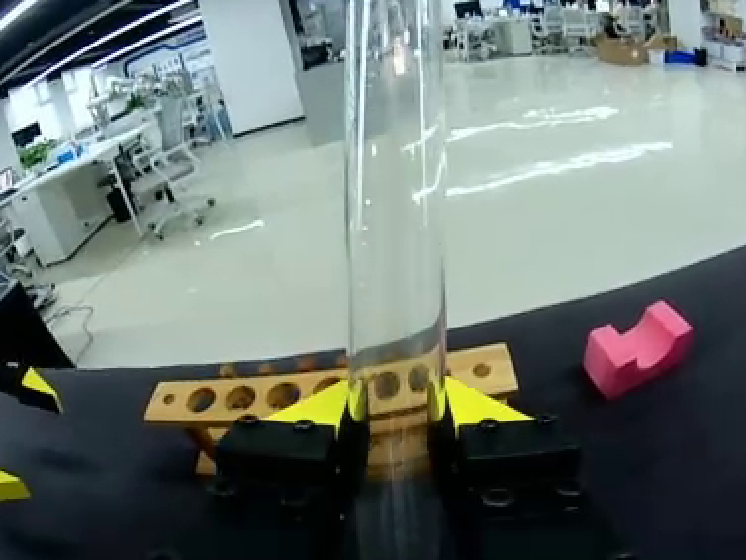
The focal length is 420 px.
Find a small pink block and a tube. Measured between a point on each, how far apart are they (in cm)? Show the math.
Small pink block: at (622, 363), depth ≈ 25.6 cm
Tube: at (398, 325), depth ≈ 8.9 cm
Offset in the image plane ≈ 16.8 cm
Depth offset = 25.6 - 8.9 = 16.7 cm
Straight-line distance = √(offset in the image plane² + depth offset²) = √(16.8² + 16.7²) = 23.7 cm
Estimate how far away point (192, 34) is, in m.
4.943
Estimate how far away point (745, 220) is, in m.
1.745
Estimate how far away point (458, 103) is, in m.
4.179
